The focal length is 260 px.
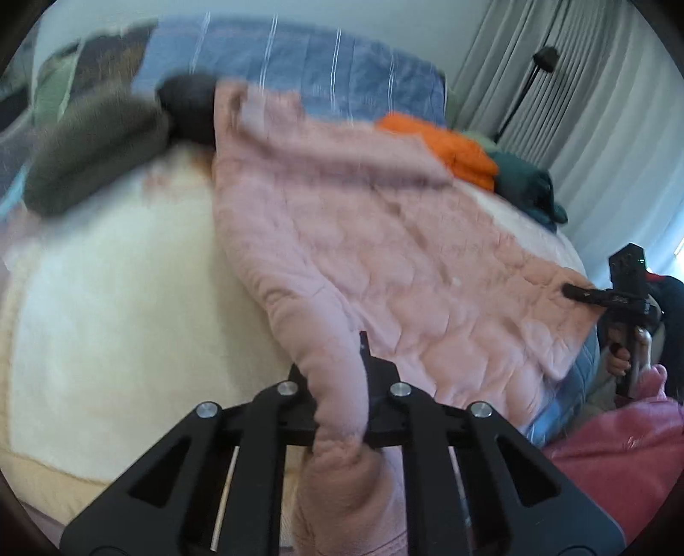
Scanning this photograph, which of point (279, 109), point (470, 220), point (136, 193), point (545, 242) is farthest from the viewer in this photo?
point (545, 242)

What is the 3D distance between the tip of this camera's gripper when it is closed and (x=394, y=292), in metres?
0.097

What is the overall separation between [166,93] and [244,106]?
214 mm

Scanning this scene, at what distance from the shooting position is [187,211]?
0.792ft

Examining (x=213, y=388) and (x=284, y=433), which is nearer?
(x=284, y=433)

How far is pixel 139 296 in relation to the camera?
163 millimetres

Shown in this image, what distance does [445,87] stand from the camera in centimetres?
116.4

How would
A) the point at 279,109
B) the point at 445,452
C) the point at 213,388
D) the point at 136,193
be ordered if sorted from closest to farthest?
the point at 445,452
the point at 213,388
the point at 136,193
the point at 279,109

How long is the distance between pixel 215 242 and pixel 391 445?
0.218 metres

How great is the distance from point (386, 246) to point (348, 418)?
203mm

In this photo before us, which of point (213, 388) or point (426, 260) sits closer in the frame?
point (213, 388)

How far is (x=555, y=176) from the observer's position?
3.199 ft

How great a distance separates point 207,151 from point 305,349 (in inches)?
14.50

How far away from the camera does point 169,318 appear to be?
160 mm

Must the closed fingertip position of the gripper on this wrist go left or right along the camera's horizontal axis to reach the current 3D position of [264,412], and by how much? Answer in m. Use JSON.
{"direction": "left", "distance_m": 0.023}

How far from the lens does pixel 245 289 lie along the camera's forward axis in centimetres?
19.5

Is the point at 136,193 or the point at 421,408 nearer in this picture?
the point at 421,408

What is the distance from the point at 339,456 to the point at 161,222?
26.6 cm

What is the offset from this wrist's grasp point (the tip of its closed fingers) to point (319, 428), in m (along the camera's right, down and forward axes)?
(-0.007, 0.013, -0.059)

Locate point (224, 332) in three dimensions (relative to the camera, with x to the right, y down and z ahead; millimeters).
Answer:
(-81, 41, 167)

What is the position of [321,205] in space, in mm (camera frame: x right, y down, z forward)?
(-23, -73, 283)

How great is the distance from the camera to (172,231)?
0.218 metres

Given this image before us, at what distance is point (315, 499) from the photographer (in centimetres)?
6.4

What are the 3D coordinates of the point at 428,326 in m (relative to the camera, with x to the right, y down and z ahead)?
(0.066, 0.041, 0.192)

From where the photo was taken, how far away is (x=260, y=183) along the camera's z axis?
26.9cm

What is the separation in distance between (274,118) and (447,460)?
1.213 ft

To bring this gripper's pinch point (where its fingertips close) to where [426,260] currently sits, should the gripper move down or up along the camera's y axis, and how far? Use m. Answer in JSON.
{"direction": "up", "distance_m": 0.048}
